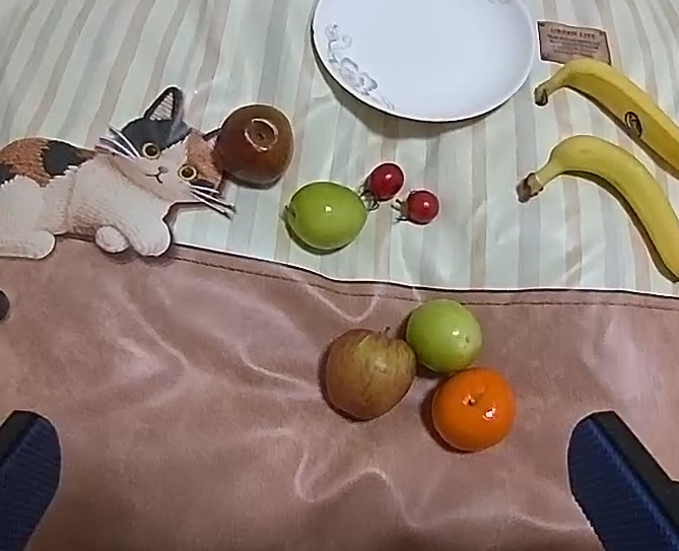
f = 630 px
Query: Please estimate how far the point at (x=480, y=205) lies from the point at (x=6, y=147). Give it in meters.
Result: Roughly 0.363 m.
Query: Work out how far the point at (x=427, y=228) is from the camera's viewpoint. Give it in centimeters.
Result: It's roughly 44.4 cm from the lens.
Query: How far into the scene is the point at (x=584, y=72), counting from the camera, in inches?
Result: Roughly 17.6 in from the viewpoint.
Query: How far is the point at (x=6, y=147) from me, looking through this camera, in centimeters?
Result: Somewhere near 42.4 cm.
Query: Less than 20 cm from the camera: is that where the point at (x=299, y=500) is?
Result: no
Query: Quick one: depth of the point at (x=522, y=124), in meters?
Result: 0.471 m or so.
